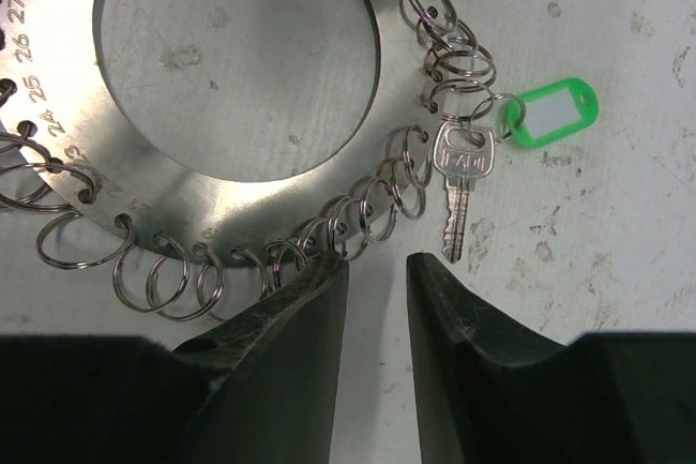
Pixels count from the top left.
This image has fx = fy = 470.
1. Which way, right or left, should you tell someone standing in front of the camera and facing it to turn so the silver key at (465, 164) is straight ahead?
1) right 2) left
2) left
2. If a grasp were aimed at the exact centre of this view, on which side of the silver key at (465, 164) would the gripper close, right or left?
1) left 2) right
1) left
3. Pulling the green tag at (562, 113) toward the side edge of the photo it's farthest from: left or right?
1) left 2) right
1) left
